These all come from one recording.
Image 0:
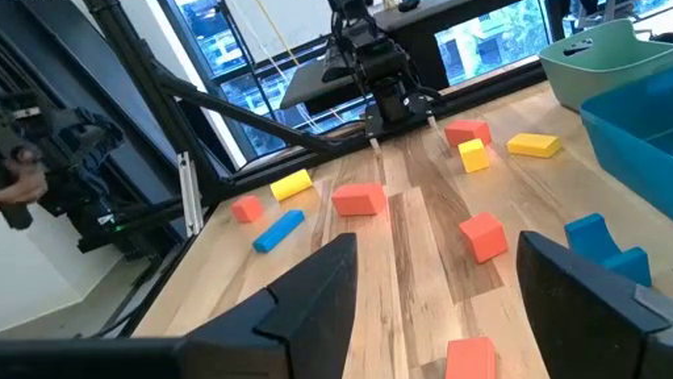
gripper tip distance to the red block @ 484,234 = 27.0 centimeters
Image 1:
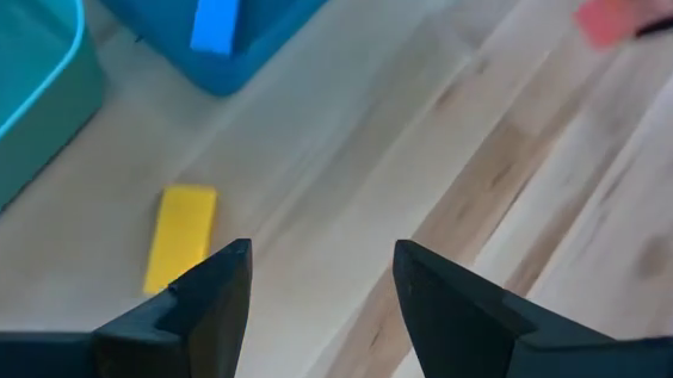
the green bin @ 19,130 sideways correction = left by 12.0 centimeters
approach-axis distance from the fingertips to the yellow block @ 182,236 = 9.4 centimeters
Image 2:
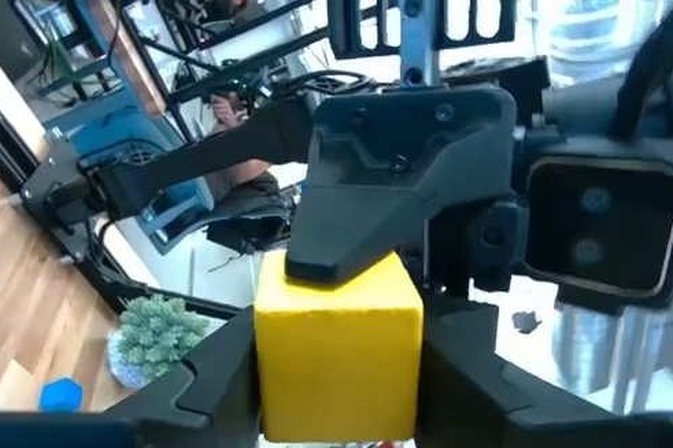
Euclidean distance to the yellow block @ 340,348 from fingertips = 2.7 centimeters
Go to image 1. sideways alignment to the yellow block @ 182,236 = left by 7.2 centimeters
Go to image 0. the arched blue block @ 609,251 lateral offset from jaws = right by 14.6 centimeters
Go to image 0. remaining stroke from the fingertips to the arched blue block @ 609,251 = 18.6 centimeters
